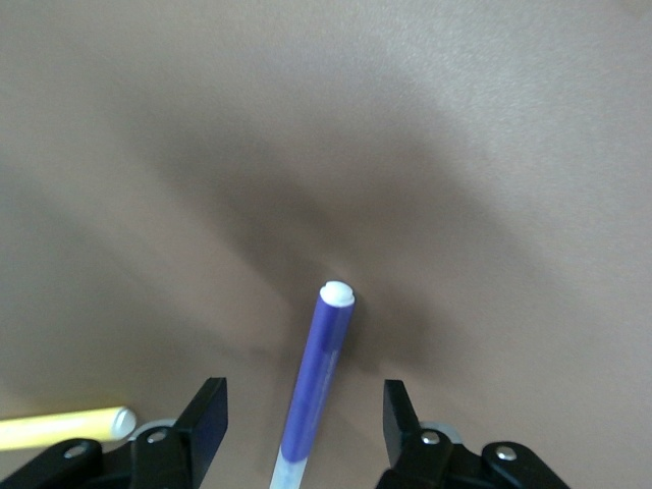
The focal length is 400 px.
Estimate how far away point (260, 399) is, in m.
0.20
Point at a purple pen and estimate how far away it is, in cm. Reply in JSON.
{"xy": [336, 300], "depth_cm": 16.5}
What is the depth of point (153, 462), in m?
0.10
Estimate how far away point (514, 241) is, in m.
0.15
